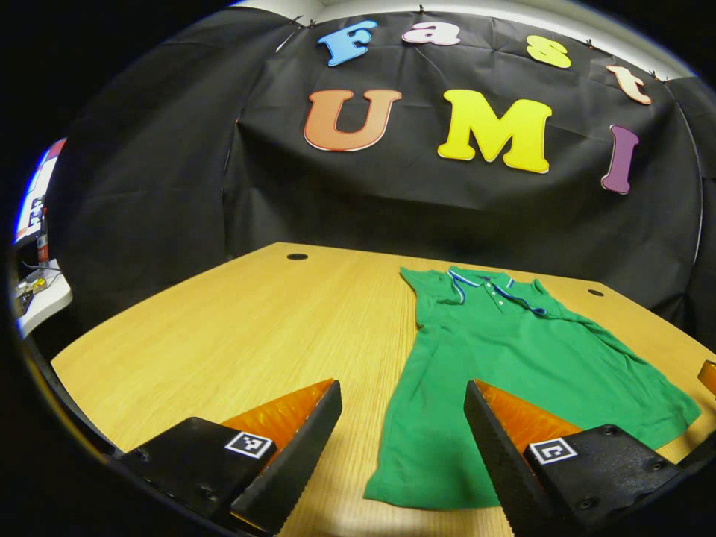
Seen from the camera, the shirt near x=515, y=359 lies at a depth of 216 mm.
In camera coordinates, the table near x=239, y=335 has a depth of 264 mm.
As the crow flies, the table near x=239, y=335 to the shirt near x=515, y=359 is 336 mm.
